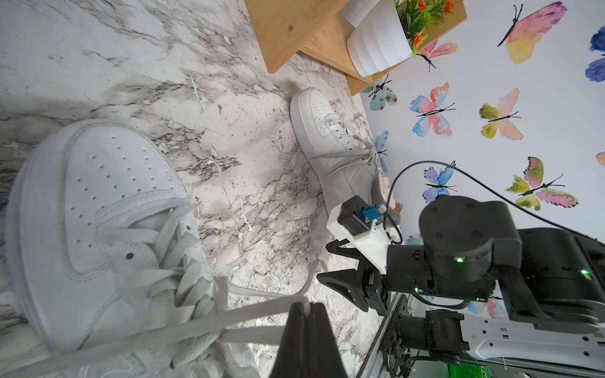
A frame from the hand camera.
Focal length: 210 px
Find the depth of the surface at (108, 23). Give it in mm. It's roughly 209 millimeters from the lens.
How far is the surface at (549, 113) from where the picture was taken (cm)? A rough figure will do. Somewhere near 53 centimeters.
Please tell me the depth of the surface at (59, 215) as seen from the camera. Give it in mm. I'd say 126 millimeters.
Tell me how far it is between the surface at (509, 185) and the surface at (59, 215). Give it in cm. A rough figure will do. roughly 86 centimeters
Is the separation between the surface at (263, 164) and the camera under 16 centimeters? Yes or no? No
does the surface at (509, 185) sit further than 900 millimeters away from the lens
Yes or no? No
